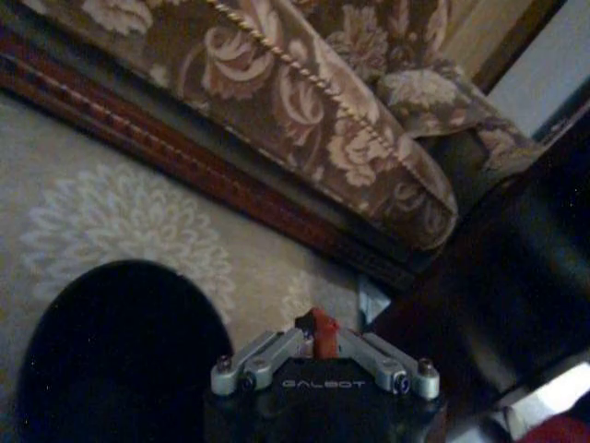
How far from the camera would you say the bin at pixel [120, 355] is?
A: 0.26 metres
B: 0.46 metres
C: 0.15 metres
D: 0.82 metres
Answer: B: 0.46 metres
I need the depth offset of point [197, 299] relative to the bag at pixel [322, 334], please.
A: 0.85 metres
B: 0.25 metres
C: 0.46 metres
Answer: B: 0.25 metres
Depth estimate for point [478, 255], please.
A: 0.28 metres
B: 1.31 metres
C: 0.60 metres
Answer: C: 0.60 metres
